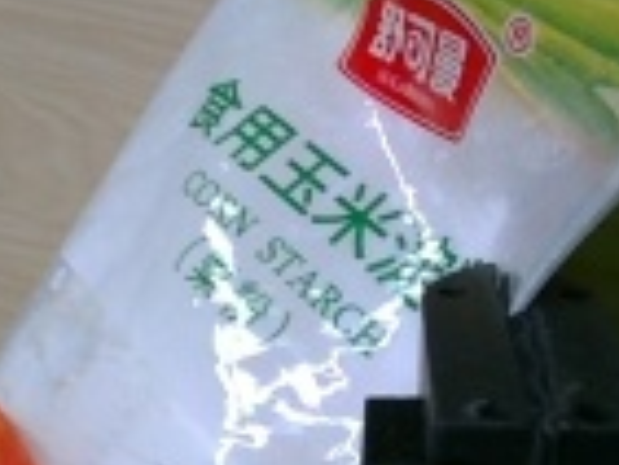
In this image, which is closer: the point at [458, 326] or the point at [485, 195]?
=> The point at [458, 326]
In this image, which is closer: the point at [507, 361] or the point at [252, 195]?
=> The point at [507, 361]
In this image, which is closer: the point at [594, 405] or the point at [529, 142]?
=> The point at [594, 405]
The point at [291, 414]: less than 60mm from camera? Reply YES or NO.
=> NO
Can you estimate how far the point at [291, 414] is from the point at [252, 195], in millimeters?
=> 39mm
